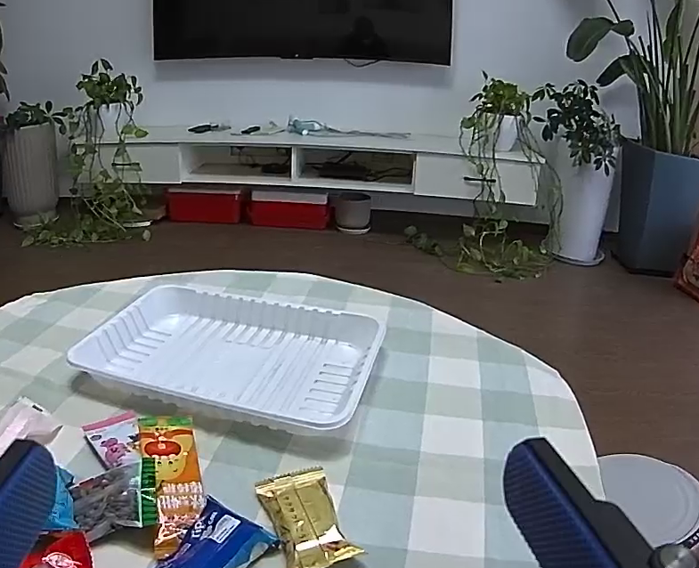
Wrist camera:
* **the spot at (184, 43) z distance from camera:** 224.4 cm.
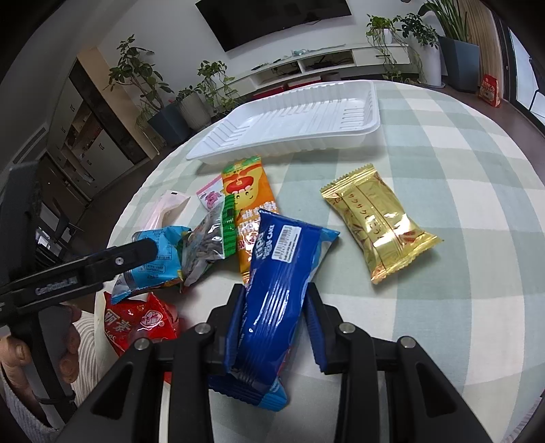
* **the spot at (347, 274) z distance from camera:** 12.6 cm.
